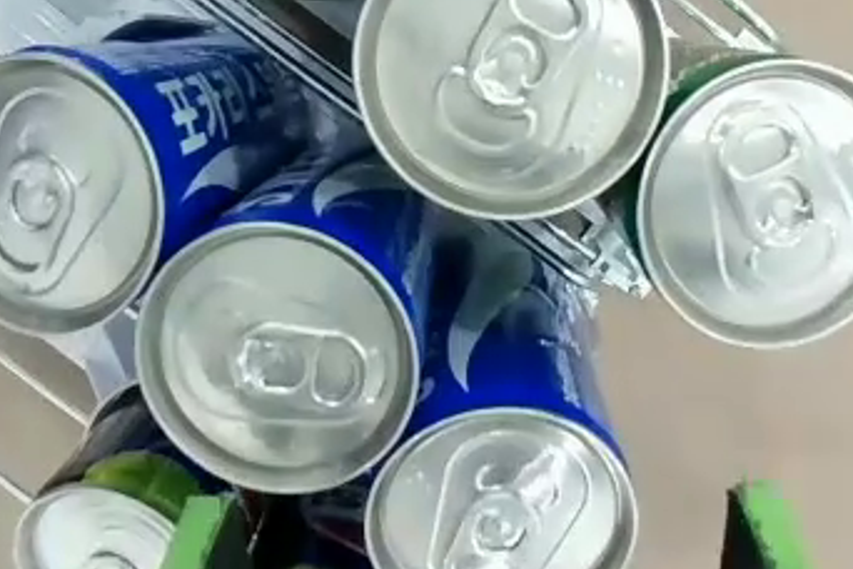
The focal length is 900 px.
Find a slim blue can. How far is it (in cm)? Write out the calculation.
Pixel: (275, 343)
Edge pixels: (217, 224), (400, 436)
Apparent size = sqrt((400 - 217)**2 + (436 - 224)**2) = 280 px
Actual size ~ 5.0 cm
Depth = focal length * actual size / apparent size = 900 * 5.0 / 280 = 16.1 cm
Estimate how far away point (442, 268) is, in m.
0.209
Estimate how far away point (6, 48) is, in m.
0.273
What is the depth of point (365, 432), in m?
0.159
